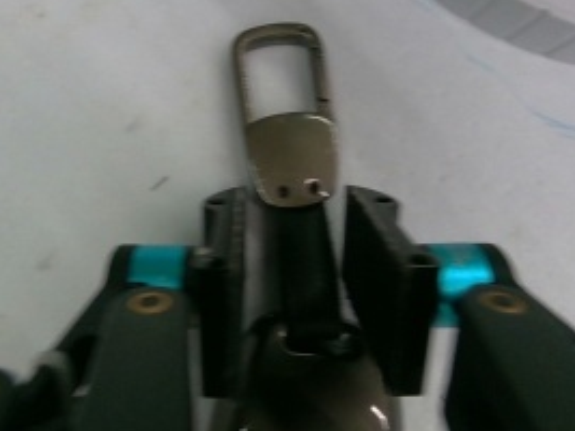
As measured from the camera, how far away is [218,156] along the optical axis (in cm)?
11.0

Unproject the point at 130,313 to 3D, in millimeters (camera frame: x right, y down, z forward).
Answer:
(-21, 13, 61)

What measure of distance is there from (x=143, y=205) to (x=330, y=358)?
0.05m

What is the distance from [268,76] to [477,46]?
0.05 metres

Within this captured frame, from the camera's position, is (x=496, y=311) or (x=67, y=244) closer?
(x=496, y=311)

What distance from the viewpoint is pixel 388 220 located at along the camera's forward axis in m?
0.08

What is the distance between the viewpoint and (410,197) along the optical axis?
0.12 m

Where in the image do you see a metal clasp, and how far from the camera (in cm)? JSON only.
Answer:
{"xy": [283, 113], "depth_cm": 11.2}

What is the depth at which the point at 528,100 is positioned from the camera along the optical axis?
12.0 centimetres

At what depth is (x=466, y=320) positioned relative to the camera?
0.07 metres

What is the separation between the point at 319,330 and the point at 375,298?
0.052 ft

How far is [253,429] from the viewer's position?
9.2 centimetres

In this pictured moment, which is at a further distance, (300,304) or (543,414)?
(300,304)

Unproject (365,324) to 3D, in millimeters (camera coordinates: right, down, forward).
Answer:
(14, 19, 86)

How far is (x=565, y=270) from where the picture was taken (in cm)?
12.0

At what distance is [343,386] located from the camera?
9.4 centimetres

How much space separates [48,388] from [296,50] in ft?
0.29

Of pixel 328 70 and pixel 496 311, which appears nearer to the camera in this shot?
pixel 496 311
